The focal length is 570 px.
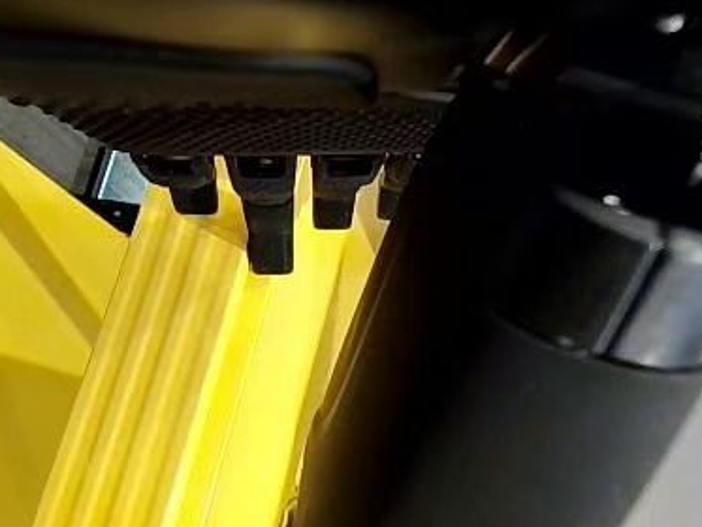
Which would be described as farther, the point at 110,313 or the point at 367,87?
the point at 110,313

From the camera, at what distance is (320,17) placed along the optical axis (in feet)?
0.161

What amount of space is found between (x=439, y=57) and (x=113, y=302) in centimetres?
20.6

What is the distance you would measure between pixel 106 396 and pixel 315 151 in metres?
0.165

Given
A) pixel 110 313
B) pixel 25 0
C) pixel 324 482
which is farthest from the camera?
pixel 110 313

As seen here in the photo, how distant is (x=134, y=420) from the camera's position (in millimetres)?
204

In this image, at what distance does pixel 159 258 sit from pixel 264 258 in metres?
0.051

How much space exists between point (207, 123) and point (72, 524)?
0.606ft

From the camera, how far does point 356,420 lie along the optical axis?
0.238ft

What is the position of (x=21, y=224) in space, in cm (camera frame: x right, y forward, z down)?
(-31.8, 52.9, -3.7)

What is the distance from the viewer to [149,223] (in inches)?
9.19

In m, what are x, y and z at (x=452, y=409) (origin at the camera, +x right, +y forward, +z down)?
(0.011, 0.062, 0.015)

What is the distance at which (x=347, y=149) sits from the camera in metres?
0.090

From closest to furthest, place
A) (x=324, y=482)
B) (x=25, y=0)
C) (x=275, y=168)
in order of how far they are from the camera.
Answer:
(x=25, y=0) → (x=324, y=482) → (x=275, y=168)

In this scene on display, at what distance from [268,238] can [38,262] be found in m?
0.450

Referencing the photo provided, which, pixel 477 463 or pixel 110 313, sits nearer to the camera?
pixel 477 463

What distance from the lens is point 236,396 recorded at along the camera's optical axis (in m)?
0.209

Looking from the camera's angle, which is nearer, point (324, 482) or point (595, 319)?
point (595, 319)

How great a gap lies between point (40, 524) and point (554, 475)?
20.9 cm

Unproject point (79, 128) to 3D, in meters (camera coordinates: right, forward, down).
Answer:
(-0.037, 0.076, -0.019)

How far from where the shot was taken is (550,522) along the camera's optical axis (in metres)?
0.065

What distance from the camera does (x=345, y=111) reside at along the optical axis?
0.230 feet

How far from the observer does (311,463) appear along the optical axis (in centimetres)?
8.7
